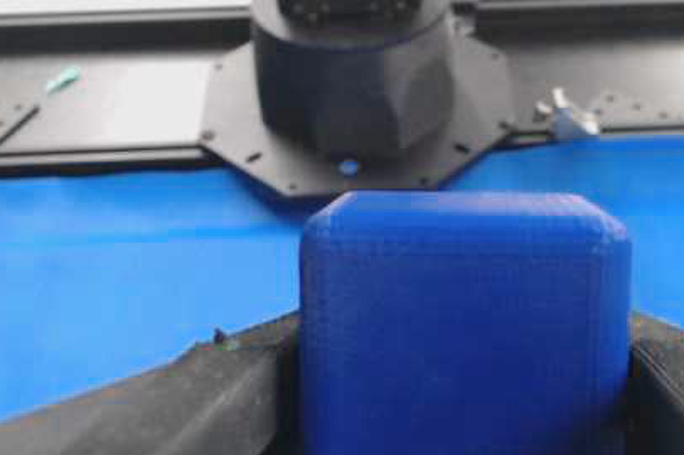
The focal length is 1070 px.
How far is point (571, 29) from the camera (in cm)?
78.8
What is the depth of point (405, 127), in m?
0.634
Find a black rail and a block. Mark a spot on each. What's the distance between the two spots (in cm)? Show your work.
Black rail: at (80, 44), depth ≈ 76.6 cm
Block: at (462, 356), depth ≈ 13.8 cm
Difference across the image ≈ 32.2 cm
Depth difference = 76.6 − 13.8 = 62.8 cm
Straight-line distance = √(difference across the image² + depth difference²) = √(32.2² + 62.8²) = 70.6 cm
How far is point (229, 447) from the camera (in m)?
0.124
